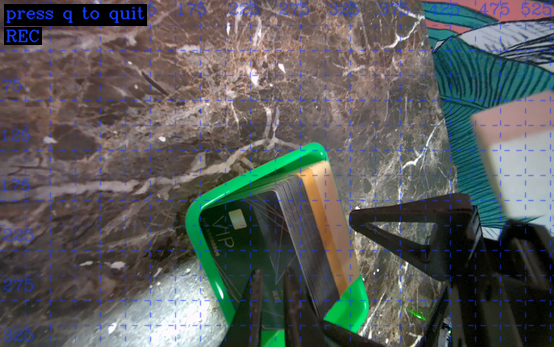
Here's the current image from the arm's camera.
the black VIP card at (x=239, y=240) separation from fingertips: 3.0 centimetres
